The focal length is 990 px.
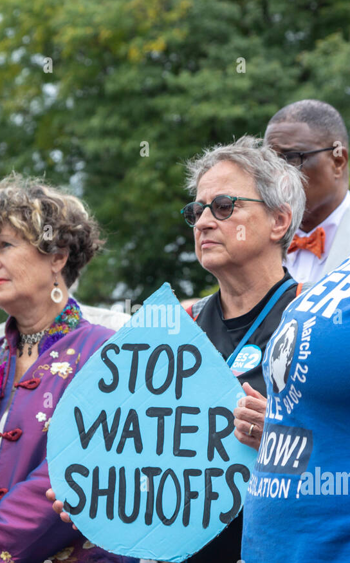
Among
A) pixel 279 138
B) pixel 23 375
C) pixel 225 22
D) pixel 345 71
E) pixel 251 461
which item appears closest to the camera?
pixel 251 461

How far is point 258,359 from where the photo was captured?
268 centimetres

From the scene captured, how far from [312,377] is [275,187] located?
1206 mm

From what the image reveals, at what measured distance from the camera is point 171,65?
15.6 m

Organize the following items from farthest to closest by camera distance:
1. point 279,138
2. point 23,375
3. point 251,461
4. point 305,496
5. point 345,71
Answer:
point 345,71 → point 279,138 → point 23,375 → point 251,461 → point 305,496

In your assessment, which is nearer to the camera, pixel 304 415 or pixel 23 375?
pixel 304 415

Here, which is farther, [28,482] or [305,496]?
[28,482]

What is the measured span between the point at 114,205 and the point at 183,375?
1252cm

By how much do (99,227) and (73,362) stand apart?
0.67 m

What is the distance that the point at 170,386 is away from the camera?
8.56 ft

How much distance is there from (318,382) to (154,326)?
915 millimetres

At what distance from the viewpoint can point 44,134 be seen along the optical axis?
16907 mm

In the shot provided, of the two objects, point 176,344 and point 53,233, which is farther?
point 53,233

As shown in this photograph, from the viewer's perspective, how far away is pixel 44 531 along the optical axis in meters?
2.74

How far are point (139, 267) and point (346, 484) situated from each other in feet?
45.9

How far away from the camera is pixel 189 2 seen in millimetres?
14926

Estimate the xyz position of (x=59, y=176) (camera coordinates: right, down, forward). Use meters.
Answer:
(-1.95, -1.77, 16.85)

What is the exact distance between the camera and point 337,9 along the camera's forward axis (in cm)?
1493

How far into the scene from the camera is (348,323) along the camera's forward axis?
5.95ft

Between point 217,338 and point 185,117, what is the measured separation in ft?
37.6

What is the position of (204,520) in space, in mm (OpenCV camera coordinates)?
(74, 601, 2465)

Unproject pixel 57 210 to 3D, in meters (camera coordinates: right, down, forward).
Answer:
(-0.39, -0.24, 3.33)

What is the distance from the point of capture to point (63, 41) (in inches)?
612
